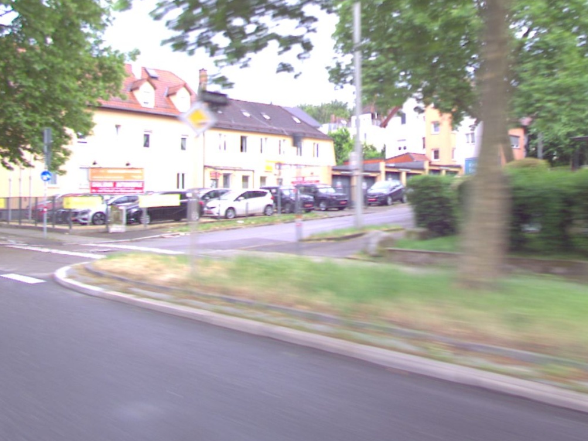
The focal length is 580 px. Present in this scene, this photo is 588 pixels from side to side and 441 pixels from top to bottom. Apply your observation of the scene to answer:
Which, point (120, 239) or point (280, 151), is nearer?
point (120, 239)

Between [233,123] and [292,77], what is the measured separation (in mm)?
43294

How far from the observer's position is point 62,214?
89.7 feet

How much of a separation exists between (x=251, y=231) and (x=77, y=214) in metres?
8.83

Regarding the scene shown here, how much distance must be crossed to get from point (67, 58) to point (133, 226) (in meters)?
8.69

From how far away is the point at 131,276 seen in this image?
375 inches

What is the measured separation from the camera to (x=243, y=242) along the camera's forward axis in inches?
831

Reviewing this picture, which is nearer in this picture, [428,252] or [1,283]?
[1,283]

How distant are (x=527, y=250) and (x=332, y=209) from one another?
2297 cm

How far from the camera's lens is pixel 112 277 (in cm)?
980

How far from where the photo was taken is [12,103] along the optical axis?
23443mm

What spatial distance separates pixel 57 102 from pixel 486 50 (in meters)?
22.3

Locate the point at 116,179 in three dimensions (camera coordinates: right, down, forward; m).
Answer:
(-8.07, -1.86, 27.70)

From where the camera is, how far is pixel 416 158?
188ft

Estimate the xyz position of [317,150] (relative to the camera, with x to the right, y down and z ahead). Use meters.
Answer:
(2.61, -7.31, 61.78)

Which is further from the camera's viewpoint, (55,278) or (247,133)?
(247,133)

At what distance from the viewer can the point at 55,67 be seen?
77.3 feet

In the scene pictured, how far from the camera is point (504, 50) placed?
19.6 ft

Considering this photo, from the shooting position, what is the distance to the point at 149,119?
152 ft

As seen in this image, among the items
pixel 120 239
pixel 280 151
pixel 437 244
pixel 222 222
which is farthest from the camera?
pixel 280 151

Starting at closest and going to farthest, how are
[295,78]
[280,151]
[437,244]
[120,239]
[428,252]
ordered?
[295,78] < [428,252] < [437,244] < [120,239] < [280,151]

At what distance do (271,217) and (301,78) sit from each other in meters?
23.2

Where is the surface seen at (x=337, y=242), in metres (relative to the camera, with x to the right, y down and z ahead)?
(1.37, 0.64, 17.95)
